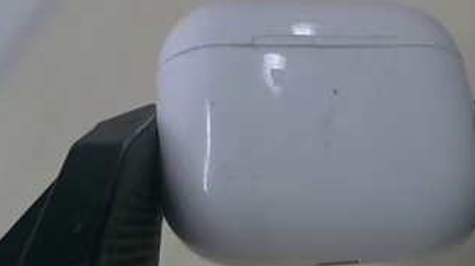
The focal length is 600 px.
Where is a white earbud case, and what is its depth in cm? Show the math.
Location: (317, 126)
Edge pixels: (322, 5), (322, 263)
Size in the image = 263 - 5 = 258 px
Physical size ~ 4.0 cm
Depth = focal length * physical size / size in the image = 600 * 4.0 / 258 = 9.3 cm
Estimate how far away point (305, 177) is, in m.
0.084
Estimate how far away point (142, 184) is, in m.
0.081
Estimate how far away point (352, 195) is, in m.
0.084
